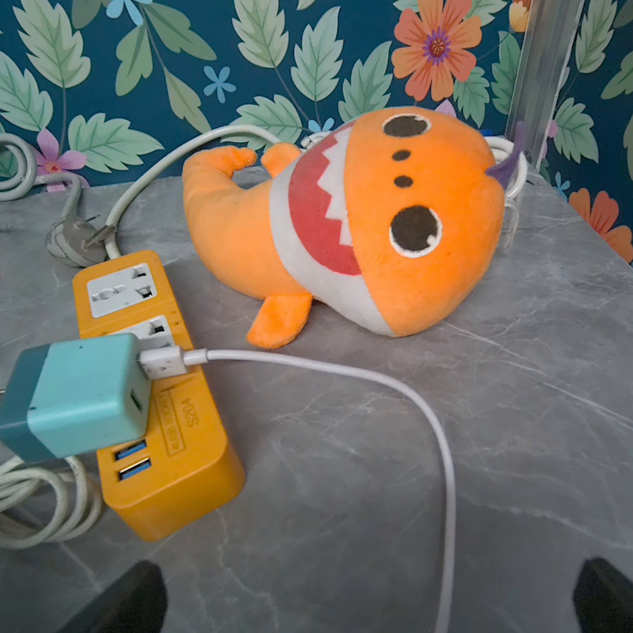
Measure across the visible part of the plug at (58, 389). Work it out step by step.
Physical span ≈ 4.4 cm
Edges: (50, 344), (71, 455)
Apparent span = √((71 − 50)² + (455 − 344)²) = 113 px
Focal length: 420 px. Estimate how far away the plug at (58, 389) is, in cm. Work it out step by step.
Distance from the camera = focal length × physical span ÷ apparent span = 420 × 4.4 ÷ 113 = 16.4 cm
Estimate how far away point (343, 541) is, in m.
0.177
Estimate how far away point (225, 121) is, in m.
0.375
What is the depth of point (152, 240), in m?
0.327
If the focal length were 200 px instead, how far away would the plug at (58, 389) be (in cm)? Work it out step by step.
Distance from the camera = focal length × physical span ÷ apparent span = 200 × 4.4 ÷ 113 = 7.8 cm
